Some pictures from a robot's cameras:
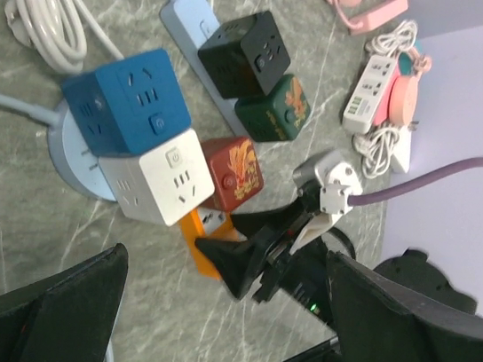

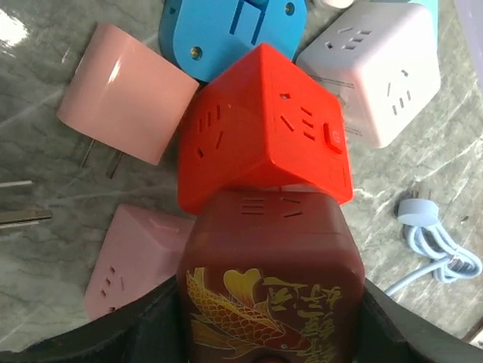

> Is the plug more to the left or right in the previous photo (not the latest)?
left
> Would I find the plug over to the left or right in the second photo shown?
right
